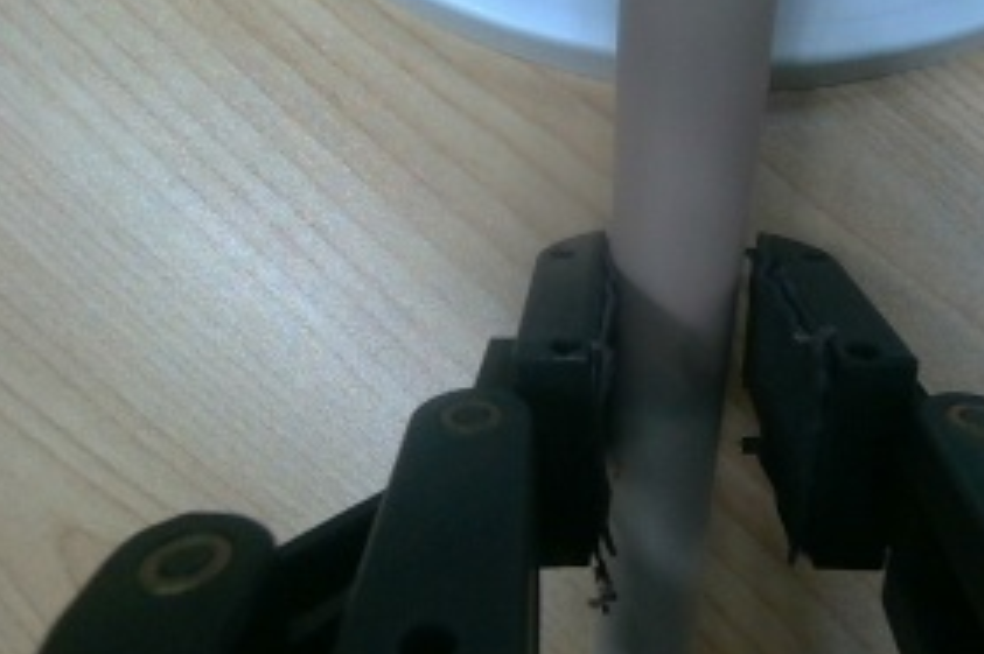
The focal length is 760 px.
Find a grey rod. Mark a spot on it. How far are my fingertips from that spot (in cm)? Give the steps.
Where the fingertips would meet: pixel (664, 309), depth ≈ 11.2 cm
Grey rod: pixel (688, 197), depth ≈ 7.7 cm
Forward = object depth - fingertip depth = 7.7 - 11.2 = -3.5 cm
Right of the fingertips ≈ 0.0 cm
Down from the fingertips ≈ -1.3 cm
Total distance = sqrt(forward^2 + right^2 + down^2) = sqrt((-3.5)^2 + 0.0^2 + (-1.3)^2) = 3.7 cm
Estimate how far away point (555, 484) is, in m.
0.075
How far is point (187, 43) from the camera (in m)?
0.119
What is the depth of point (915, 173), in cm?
11.5
